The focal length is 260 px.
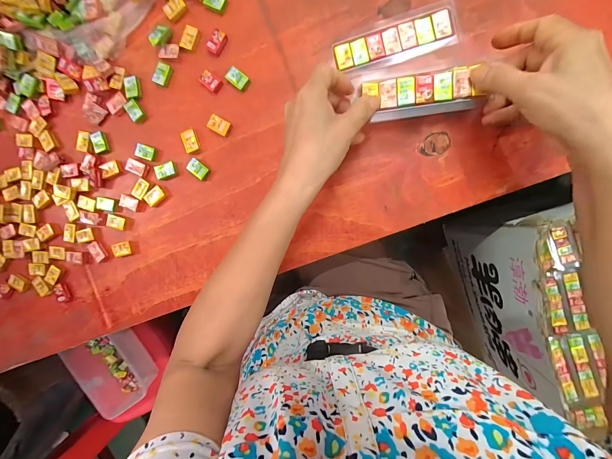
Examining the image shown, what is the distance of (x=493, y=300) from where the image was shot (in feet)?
1.471

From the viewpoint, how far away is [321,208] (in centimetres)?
31.1

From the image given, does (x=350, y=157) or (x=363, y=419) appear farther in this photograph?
(x=350, y=157)

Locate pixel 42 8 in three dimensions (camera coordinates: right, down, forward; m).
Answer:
(-0.311, -0.261, 0.311)

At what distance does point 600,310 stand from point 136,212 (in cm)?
50.8

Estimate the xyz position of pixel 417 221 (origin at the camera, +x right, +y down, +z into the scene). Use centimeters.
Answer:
(12.6, -0.9, 29.9)

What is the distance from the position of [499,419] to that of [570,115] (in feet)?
0.726

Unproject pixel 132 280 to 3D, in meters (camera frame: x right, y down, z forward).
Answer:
(-0.229, 0.067, 0.348)

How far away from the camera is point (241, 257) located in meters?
0.238

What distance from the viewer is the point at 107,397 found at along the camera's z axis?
2.288 feet

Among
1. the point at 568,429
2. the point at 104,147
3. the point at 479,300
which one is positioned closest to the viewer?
the point at 568,429

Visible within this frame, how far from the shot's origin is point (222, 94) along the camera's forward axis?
0.316 metres

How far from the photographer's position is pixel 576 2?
0.261 meters

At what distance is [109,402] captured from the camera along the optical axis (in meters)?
0.699

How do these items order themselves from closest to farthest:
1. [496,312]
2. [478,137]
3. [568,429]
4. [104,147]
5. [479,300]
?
[568,429] → [478,137] → [104,147] → [496,312] → [479,300]

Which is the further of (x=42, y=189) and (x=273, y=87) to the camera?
(x=42, y=189)

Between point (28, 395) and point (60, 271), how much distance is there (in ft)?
2.750

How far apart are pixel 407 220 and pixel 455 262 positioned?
1.224 ft

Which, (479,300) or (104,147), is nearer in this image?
(104,147)

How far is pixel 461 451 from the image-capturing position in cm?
16.0

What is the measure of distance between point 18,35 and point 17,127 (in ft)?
0.354

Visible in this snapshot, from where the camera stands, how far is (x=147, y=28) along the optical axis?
319 mm

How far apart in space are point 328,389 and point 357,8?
0.387m
